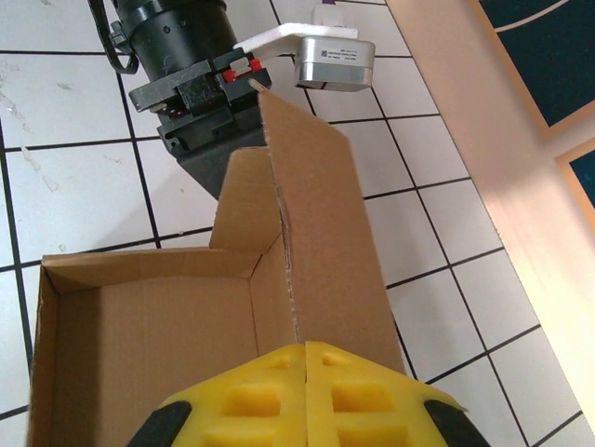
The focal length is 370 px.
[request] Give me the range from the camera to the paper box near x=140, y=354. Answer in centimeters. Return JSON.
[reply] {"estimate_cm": 27.7}
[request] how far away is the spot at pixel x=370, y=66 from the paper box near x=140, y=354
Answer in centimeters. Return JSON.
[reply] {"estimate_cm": 25.7}
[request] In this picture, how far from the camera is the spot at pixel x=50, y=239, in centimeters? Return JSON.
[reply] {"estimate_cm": 28.7}
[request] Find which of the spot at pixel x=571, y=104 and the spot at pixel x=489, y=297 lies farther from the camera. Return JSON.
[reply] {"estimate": "spot at pixel x=489, y=297"}
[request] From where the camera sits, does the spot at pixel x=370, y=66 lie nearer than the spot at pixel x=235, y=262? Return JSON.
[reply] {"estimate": true}
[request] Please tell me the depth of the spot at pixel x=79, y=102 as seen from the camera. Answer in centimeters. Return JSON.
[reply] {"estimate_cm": 33.4}
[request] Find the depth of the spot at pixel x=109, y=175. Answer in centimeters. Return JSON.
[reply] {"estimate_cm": 32.0}
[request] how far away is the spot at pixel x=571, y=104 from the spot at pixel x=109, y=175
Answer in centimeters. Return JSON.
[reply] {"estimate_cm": 45.3}
